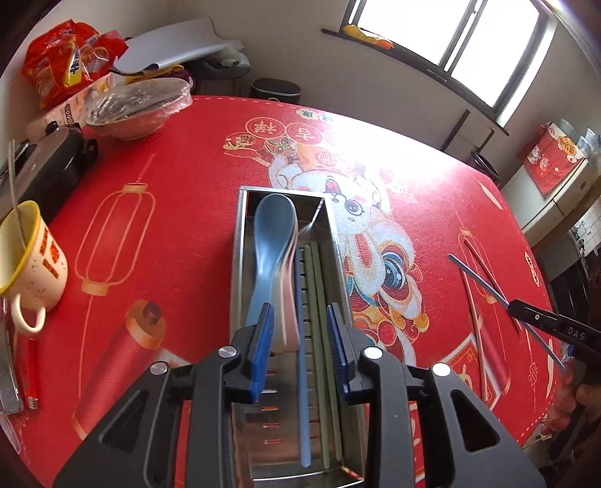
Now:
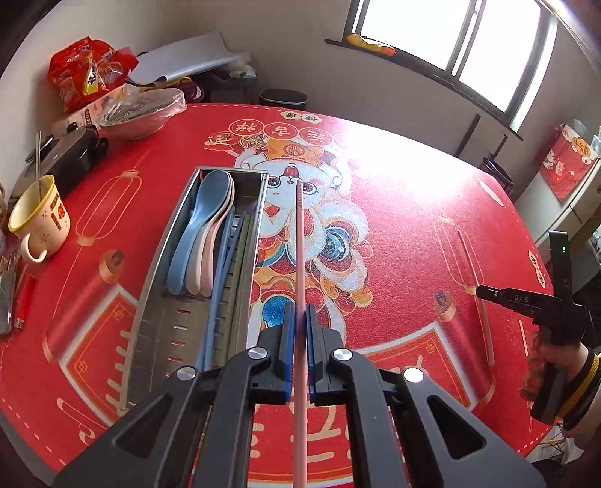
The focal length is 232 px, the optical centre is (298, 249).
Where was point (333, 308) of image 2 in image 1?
[403, 337]
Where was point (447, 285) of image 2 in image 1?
[475, 297]
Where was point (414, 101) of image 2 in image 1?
[406, 95]
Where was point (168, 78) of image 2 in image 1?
[160, 65]
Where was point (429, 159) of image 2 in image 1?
[440, 165]
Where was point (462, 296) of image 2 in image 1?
[486, 306]
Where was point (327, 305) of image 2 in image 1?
[399, 336]
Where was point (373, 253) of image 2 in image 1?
[423, 277]
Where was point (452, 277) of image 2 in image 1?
[477, 290]
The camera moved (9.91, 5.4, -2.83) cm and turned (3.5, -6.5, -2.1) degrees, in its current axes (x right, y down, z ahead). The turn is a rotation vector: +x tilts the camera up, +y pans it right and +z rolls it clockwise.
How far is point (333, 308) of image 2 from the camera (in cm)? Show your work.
Match in image 1: (403, 337)
Lens distortion: too large to triangulate
Estimated depth ≈ 22.9 cm
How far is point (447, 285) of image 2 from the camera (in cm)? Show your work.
Match in image 1: (475, 297)
Lens distortion: too large to triangulate
Estimated depth ≈ 26.9 cm
